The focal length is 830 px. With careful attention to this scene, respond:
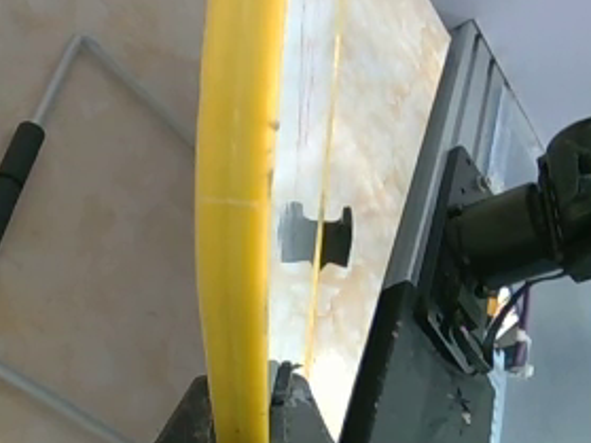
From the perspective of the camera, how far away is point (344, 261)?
42.1 centimetres

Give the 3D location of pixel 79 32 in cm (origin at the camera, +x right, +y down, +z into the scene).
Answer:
(-8.8, -7.6, 33.8)

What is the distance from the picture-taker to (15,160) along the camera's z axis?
28.1 centimetres

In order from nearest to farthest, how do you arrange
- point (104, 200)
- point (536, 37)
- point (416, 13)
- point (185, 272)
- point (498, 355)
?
point (104, 200) < point (185, 272) < point (498, 355) < point (416, 13) < point (536, 37)

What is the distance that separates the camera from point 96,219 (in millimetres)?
310

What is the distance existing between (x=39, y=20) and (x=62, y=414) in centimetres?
15.4

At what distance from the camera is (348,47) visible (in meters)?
0.569

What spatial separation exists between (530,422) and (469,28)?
0.377 metres

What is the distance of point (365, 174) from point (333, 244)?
117 mm

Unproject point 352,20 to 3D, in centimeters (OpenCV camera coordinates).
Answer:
(3.8, -13.8, 58.8)

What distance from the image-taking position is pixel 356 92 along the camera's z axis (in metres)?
0.554

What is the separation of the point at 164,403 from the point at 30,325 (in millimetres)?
64

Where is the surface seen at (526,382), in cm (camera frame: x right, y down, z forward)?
(17.4, 12.2, 62.8)

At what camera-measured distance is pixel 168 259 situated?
0.337 meters

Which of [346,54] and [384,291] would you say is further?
[346,54]

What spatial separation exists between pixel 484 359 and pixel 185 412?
45.3cm

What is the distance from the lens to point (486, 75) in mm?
788

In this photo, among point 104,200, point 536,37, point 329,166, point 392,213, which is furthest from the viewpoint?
point 536,37

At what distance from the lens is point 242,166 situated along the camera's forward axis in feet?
0.253

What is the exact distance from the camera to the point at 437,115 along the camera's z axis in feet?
2.170

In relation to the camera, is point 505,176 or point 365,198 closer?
point 365,198
